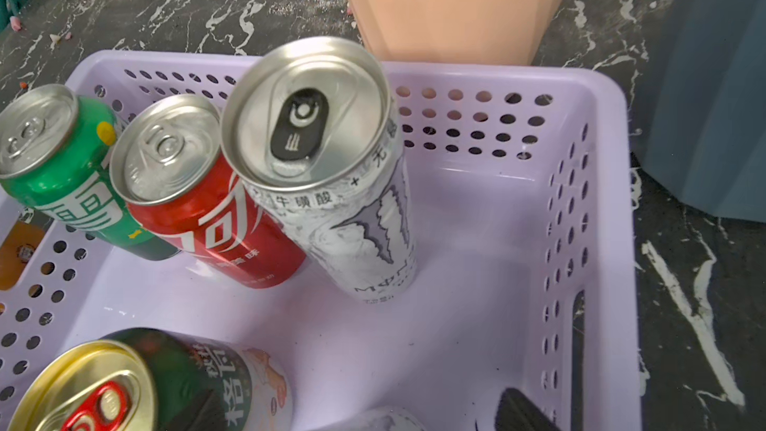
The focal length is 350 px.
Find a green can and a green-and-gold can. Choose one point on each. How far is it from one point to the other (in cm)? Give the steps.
Green can: pixel (52, 137), depth ~ 17.9 cm
Green-and-gold can: pixel (115, 388), depth ~ 11.9 cm
Offset in the image plane ~ 11.6 cm
Depth offset = 17.9 - 11.9 = 6.0 cm
Distance = sqrt(offset in the image plane**2 + depth offset**2) = sqrt(11.6**2 + 6.0**2) = 13.1 cm
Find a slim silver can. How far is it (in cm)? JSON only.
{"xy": [310, 128], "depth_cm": 10.8}
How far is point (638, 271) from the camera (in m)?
0.203
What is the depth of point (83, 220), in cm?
20.4
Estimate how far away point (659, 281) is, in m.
0.199
